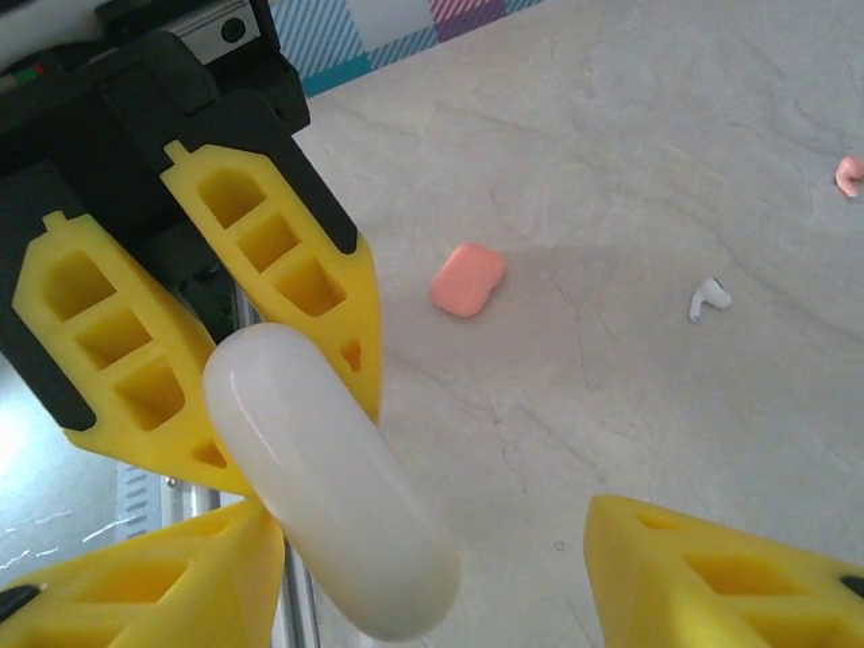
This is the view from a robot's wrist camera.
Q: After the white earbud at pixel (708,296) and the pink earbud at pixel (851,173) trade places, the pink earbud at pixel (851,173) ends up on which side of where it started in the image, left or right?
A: left
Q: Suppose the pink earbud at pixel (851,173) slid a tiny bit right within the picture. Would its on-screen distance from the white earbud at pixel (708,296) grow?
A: yes
